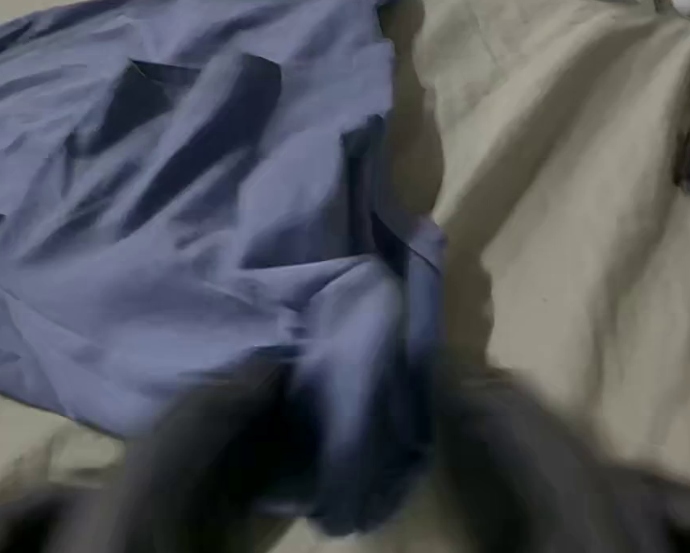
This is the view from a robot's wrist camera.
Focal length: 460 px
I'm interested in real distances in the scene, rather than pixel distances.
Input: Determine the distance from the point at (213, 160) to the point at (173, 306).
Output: 80 millimetres
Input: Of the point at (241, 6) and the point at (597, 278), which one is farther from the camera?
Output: the point at (241, 6)
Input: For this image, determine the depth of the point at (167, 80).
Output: 244 millimetres
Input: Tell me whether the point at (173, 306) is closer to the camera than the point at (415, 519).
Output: nope
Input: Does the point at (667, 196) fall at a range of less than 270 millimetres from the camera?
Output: yep
